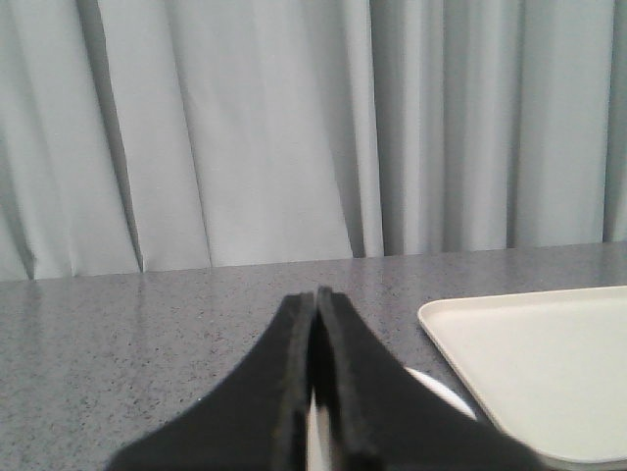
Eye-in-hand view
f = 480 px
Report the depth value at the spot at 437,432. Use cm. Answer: Approx. 6.3 cm.
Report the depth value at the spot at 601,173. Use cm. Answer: Approx. 65.5 cm.
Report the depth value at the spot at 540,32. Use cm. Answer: Approx. 65.0 cm.
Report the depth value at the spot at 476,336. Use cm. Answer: Approx. 39.9 cm.
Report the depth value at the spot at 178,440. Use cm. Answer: Approx. 6.0 cm.
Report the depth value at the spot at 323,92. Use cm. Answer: Approx. 62.2 cm.
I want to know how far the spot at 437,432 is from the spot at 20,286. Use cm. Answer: Approx. 65.9 cm.
